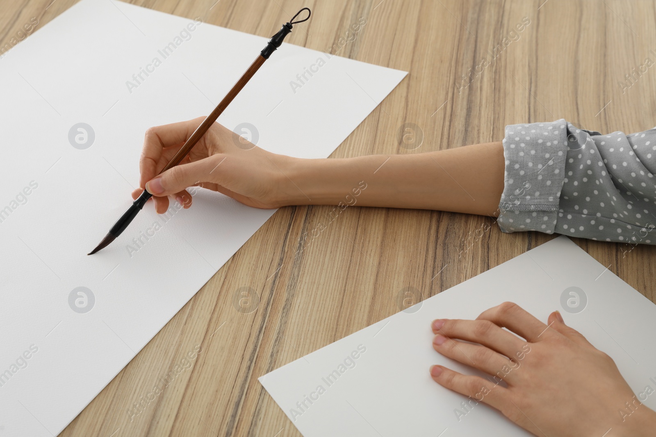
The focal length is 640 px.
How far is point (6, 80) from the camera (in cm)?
68.8
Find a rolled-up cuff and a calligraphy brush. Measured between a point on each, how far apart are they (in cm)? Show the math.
Rolled-up cuff: pixel (532, 176), depth ≈ 57.3 cm
Calligraphy brush: pixel (203, 127), depth ≈ 55.2 cm
Gap across the image ≈ 29.5 cm
Depth gap = 57.3 - 55.2 = 2.1 cm
Distance = √(gap across the image² + depth gap²) = √(29.5² + 2.1²) = 29.6 cm
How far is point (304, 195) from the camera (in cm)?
60.2
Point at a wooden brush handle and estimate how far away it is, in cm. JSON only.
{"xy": [215, 113], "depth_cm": 54.4}
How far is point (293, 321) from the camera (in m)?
0.537
